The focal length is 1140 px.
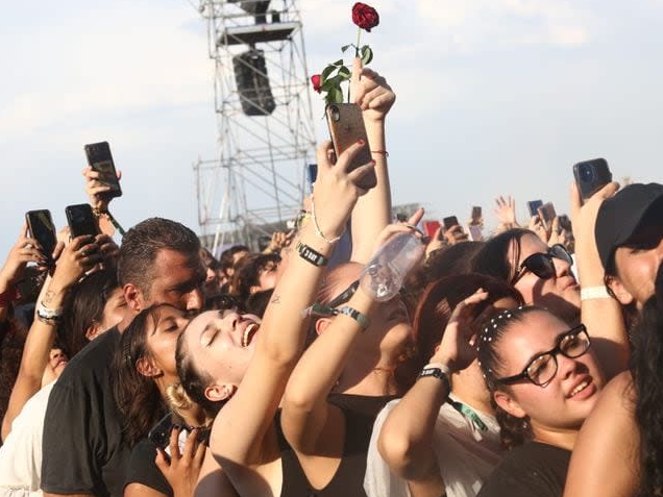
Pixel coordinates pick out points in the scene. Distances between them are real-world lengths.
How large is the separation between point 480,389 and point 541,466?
650 mm

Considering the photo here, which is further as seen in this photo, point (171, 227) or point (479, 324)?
point (171, 227)

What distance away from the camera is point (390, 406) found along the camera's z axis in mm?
3449

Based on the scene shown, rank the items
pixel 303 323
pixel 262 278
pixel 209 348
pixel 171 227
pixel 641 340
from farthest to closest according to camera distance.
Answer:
1. pixel 262 278
2. pixel 171 227
3. pixel 209 348
4. pixel 303 323
5. pixel 641 340

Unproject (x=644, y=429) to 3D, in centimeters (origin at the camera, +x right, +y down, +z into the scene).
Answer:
(69, 40, 254)

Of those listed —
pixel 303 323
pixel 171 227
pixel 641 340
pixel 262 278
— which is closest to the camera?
pixel 641 340

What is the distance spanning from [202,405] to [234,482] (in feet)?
1.56

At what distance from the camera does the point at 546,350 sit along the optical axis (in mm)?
3188

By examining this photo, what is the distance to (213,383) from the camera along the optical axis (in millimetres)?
3859

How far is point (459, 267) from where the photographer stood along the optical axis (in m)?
5.14

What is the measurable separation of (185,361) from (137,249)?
133 centimetres

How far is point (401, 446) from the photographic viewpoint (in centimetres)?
313

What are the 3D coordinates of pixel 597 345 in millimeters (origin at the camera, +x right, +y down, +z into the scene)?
(849, 309, 3655)

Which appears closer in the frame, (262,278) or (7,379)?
(7,379)

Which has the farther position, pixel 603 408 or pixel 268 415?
pixel 268 415

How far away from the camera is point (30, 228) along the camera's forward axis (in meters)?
5.49

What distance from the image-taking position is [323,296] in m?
3.80

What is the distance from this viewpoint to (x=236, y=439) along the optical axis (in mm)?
3444

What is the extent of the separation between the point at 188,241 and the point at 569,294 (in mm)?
1768

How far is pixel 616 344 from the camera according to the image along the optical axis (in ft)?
11.9

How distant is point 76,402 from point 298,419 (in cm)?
159

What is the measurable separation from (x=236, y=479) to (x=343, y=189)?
1.01 m

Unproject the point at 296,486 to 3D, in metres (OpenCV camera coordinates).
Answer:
(-0.11, 0.74, 3.53)
